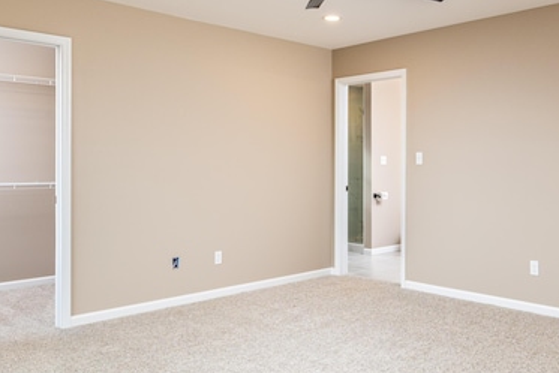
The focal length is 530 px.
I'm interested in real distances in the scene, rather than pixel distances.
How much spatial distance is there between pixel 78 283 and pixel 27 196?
6.24 feet

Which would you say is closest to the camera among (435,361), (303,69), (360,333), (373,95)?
(435,361)

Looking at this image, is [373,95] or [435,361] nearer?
[435,361]

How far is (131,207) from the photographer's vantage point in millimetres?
4570

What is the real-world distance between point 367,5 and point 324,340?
8.55 feet

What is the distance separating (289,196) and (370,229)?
212cm

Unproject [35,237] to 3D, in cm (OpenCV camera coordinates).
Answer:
(-247, 52, 582)

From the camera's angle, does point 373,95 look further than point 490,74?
Yes

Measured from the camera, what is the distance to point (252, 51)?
530 centimetres

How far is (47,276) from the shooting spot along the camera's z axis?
590cm

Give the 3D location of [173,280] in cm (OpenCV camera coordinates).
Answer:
(-90, 82, 481)

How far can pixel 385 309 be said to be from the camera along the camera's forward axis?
14.7 feet

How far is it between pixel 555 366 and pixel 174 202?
3245 millimetres

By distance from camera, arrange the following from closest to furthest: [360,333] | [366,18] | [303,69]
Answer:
[360,333] < [366,18] < [303,69]

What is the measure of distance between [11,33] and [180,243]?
2.07m

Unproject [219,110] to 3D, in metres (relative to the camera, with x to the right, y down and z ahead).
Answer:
(-0.54, -0.72, 5.08)

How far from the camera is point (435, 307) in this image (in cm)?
447

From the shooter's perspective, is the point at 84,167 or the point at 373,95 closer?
the point at 84,167

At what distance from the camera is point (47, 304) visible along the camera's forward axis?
16.4 feet

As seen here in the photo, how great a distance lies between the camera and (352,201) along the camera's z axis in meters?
7.63

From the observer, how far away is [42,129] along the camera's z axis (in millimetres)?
5849

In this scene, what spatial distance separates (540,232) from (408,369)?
1.85 meters

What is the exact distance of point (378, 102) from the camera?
24.1ft
